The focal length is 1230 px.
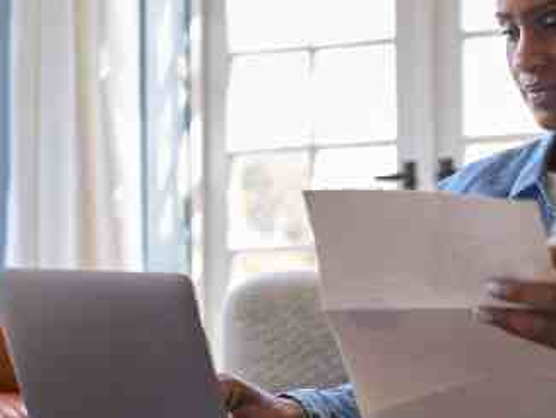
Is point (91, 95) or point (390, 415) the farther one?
point (91, 95)

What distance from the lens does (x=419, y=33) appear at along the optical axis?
3.45 m

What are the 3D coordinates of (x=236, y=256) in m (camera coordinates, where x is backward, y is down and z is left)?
(-3.79, 0.14, 0.13)

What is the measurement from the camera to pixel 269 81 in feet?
12.3

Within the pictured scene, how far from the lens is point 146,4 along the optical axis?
382 centimetres

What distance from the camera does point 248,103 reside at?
3.80 meters

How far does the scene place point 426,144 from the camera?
344 centimetres

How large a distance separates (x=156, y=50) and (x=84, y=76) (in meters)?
0.25

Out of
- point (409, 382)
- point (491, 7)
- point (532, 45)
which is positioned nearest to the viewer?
point (409, 382)

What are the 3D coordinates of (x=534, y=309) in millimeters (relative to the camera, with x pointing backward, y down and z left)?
(-812, 67, -171)

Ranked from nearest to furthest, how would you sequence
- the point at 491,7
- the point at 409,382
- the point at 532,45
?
the point at 409,382 < the point at 532,45 < the point at 491,7

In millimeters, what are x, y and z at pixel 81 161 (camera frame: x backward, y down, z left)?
(-3692, -140, 582)

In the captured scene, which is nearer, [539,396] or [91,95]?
[539,396]

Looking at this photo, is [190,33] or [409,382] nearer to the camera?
[409,382]

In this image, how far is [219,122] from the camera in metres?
3.84

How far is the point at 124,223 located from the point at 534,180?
8.05 feet

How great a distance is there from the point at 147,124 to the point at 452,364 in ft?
9.73

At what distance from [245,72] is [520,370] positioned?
2928mm

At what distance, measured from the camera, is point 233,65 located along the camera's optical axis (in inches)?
151

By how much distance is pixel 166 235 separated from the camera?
381cm

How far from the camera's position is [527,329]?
82cm

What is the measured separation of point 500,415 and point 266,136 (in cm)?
281

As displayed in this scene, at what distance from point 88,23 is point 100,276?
2770mm
